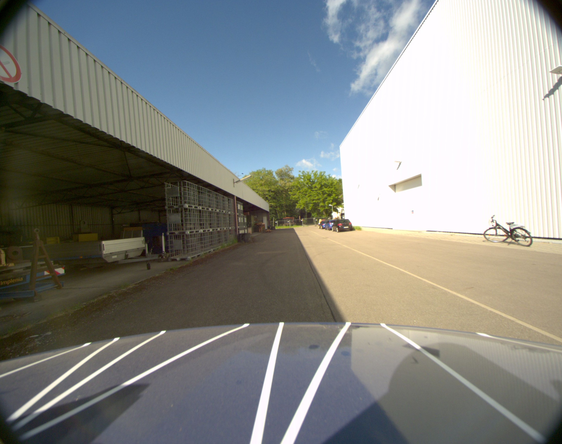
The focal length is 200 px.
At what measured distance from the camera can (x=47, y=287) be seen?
394 centimetres

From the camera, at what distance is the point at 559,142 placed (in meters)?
7.13

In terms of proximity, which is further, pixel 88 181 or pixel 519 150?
pixel 88 181

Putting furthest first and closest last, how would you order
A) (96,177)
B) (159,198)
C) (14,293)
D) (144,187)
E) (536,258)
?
1. (159,198)
2. (144,187)
3. (96,177)
4. (536,258)
5. (14,293)

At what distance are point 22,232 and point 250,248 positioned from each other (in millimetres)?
13378

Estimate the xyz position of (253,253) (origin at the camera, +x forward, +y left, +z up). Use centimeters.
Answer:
(1084, 157, -161)

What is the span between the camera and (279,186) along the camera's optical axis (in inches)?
2058

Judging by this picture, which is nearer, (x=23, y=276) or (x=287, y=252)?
(x=23, y=276)

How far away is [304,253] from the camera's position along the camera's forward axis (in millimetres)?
10176

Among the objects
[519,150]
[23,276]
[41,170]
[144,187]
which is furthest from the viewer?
[144,187]

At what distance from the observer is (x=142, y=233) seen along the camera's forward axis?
10.7 metres

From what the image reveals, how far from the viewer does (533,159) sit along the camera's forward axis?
7.93 meters

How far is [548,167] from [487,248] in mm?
3627

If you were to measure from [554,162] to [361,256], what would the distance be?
7674 millimetres

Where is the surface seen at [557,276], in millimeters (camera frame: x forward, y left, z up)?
(4594, -6423, -1209)

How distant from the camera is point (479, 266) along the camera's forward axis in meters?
5.81

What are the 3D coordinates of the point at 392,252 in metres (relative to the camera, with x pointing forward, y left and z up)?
(9.14, -5.12, -1.31)

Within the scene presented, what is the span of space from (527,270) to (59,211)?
88.6 ft

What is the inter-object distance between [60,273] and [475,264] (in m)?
11.1

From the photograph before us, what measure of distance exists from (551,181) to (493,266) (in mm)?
5181

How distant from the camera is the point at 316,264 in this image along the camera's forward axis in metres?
7.55

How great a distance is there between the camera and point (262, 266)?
7698 mm

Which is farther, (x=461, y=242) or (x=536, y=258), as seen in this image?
(x=461, y=242)
